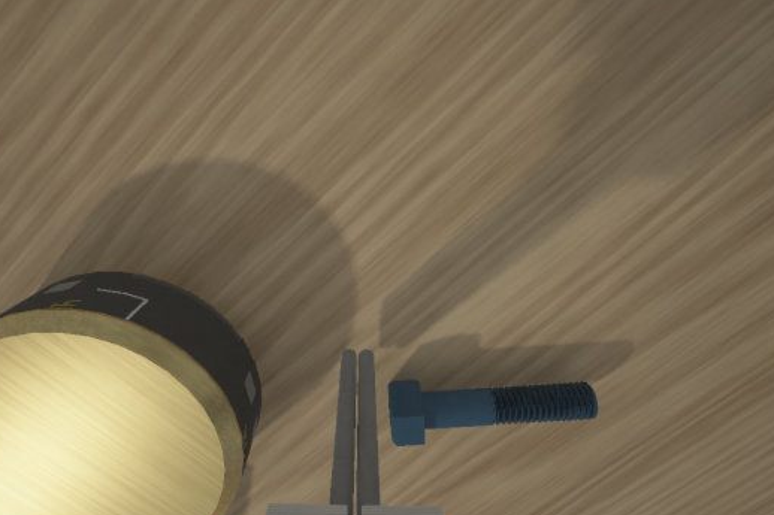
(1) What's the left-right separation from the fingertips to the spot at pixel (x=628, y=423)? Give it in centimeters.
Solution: 9.7 cm to the right.
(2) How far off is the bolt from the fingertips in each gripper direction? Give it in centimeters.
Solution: 4.0 cm to the right, 1.1 cm down and 0.2 cm back.
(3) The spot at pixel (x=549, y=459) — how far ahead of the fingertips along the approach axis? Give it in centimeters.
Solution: Around 1.2 cm.
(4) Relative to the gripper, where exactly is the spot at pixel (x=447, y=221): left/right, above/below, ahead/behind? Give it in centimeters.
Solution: 2.7 cm to the right, 4.5 cm up and 1.3 cm forward.
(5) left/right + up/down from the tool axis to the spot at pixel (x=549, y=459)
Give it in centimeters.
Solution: 7.1 cm to the right and 4.5 cm down.
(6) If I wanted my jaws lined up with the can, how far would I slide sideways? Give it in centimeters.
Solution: 6.7 cm to the left.
